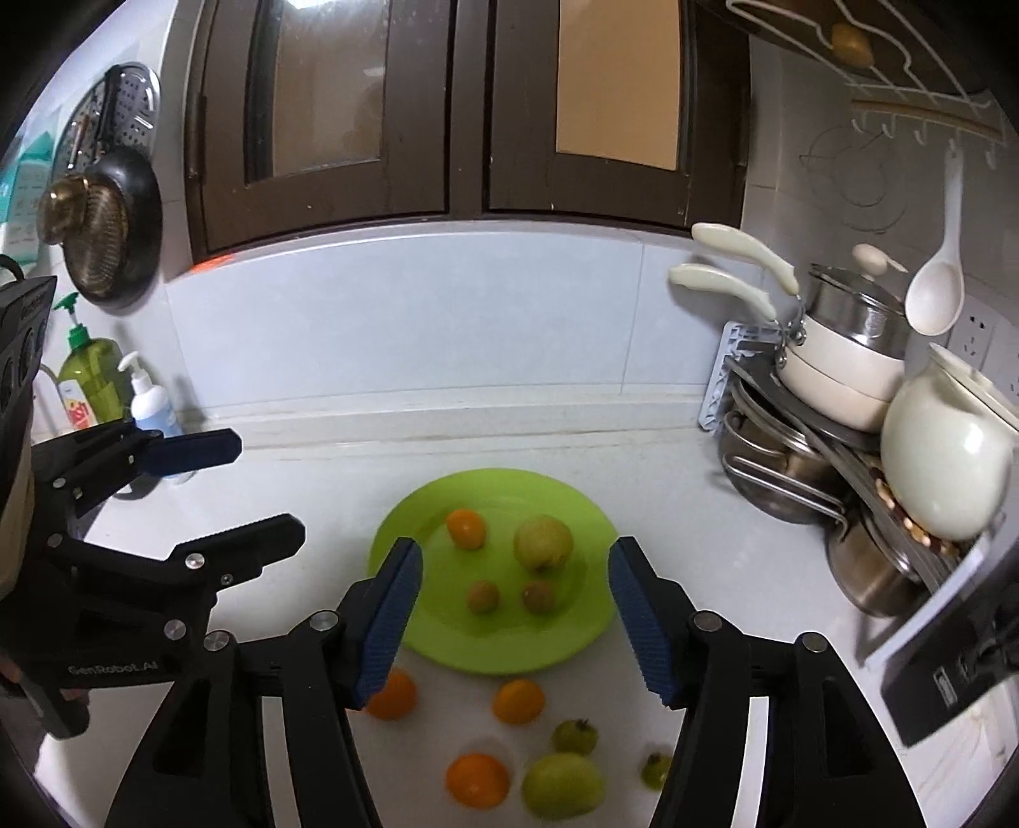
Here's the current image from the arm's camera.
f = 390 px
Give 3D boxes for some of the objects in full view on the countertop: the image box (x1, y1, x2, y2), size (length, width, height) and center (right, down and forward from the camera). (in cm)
1. small green fruit: [466, 580, 500, 615]; [2.5, 1.9, 2.6]; [-2.1, 14.9, 28.4] cm
2. small green fruit: [514, 516, 574, 572]; [4.6, 3.4, 4.9]; [2.7, 11.8, 31.3] cm

